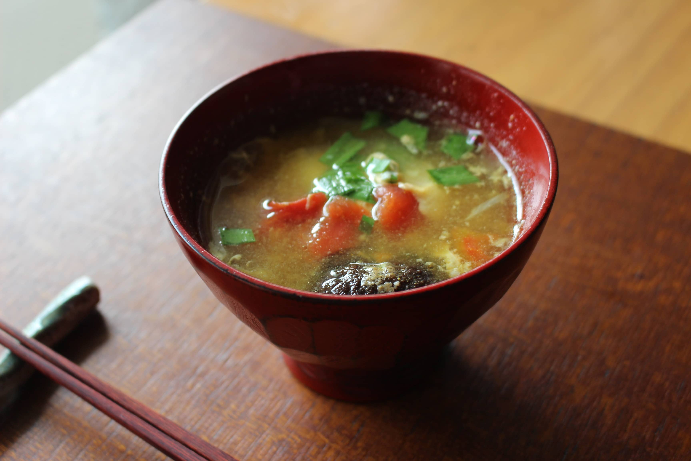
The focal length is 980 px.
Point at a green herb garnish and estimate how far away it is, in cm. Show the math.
Pixel: (346, 183)
Edge pixels: (314, 179), (374, 186)
Size in pixels = √((374 - 314)² + (186 - 179)²) = 60 px
Real size ≈ 1.9 cm
Distance = focal length × real size / size in pixels = 980 × 1.9 / 60 = 31.0 cm
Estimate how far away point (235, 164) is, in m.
0.330
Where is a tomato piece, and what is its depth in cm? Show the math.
Pixel: (295, 209)
Edge pixels: (265, 220), (325, 202)
Size in pixels = √((325 - 265)² + (220 - 202)²) = 63 px
Real size ≈ 2.0 cm
Distance = focal length × real size / size in pixels = 980 × 2.0 / 63 = 31.1 cm
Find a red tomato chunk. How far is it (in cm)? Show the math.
Pixel: (337, 226)
Edge pixels: (314, 256), (357, 201)
Size in pixels = √((357 - 314)² + (256 - 201)²) = 70 px
Real size ≈ 2.1 cm
Distance = focal length × real size / size in pixels = 980 × 2.1 / 70 = 29.4 cm
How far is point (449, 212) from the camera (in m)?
0.312
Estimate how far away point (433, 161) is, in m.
0.333
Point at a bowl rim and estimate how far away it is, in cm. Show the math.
Pixel: (349, 297)
Edge pixels: (166, 214), (556, 175)
Size in pixels = √((556 - 166)² + (214 - 175)²) = 392 px
Real size ≈ 10.3 cm
Distance = focal length × real size / size in pixels = 980 × 10.3 / 392 = 25.8 cm
